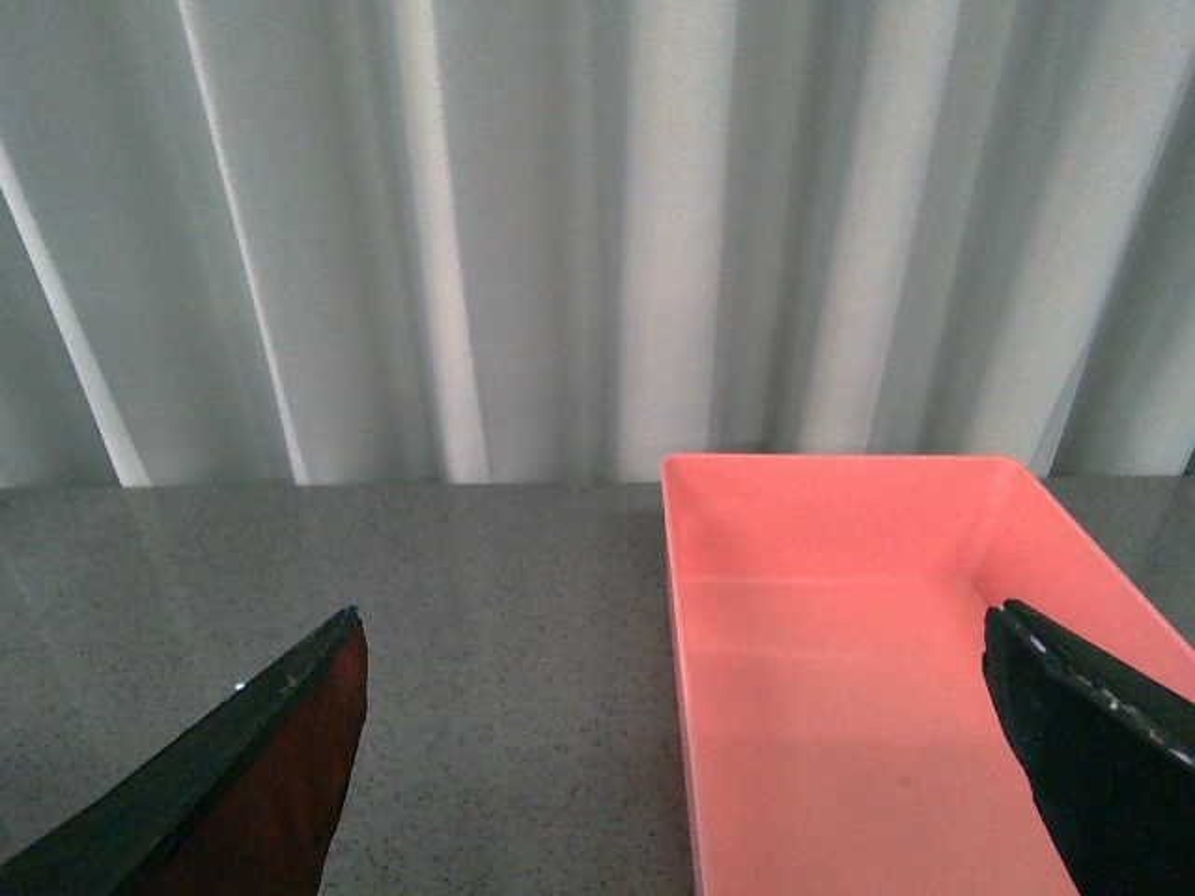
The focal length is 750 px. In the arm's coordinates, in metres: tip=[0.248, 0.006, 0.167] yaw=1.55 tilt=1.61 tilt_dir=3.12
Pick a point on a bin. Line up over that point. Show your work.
Bin: at (878, 654)
Where the gripper would land: below the image
Error right in the image ≈ 0.169 m
Error up in the image ≈ 0.291 m
Image right, in the arm's axes = (cos(yaw), sin(yaw)) = (cos(1.55), sin(1.55)) = (0.021, 1.000)
Image up, in the arm's axes = (-sin(yaw), cos(yaw)) = (-1.000, 0.021)
Move = error right · image right + error up · image up = 0.169 · (0.021, 1.000) + 0.291 · (-1.000, 0.021) = (-0.287, 0.175) m
New position = tip + move = (0.248, 0.006) + (-0.287, 0.175) = (-0.039, 0.181) m
Distance to move = √((-0.287)² + 0.175²) = 0.336 m
Lined up before moving (within 0.02 m)? 0.336 ≥ 0.02, so no
